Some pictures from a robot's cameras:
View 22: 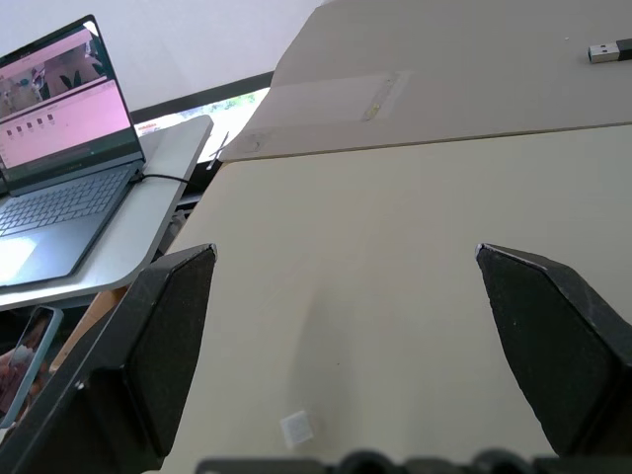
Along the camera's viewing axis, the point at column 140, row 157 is 59.8 cm out.
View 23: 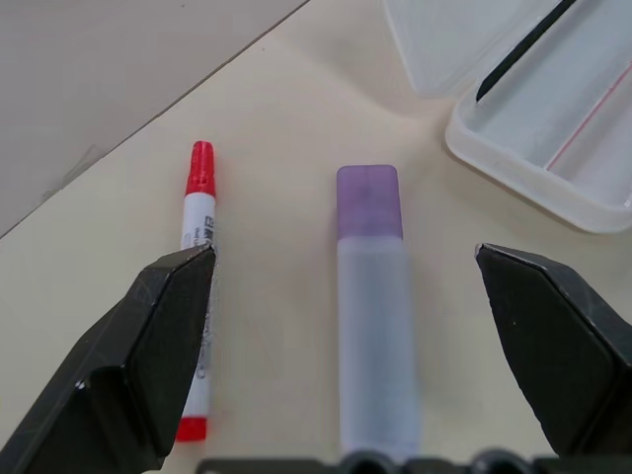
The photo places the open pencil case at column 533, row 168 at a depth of 16.2 cm.
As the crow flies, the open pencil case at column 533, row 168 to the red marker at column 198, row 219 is 14.3 cm.
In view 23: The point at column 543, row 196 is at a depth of 16.2 cm.
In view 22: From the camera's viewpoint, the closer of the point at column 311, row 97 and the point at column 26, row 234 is the point at column 311, row 97.
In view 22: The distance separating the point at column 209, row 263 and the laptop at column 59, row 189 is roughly 67.6 cm.
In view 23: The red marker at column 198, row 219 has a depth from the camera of 16.8 cm.
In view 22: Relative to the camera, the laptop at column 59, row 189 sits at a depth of 64.0 cm.
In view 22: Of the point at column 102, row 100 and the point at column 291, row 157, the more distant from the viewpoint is the point at column 102, row 100.
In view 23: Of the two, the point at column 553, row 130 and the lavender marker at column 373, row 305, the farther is the point at column 553, row 130.
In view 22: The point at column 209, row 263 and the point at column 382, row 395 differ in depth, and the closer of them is the point at column 209, row 263.
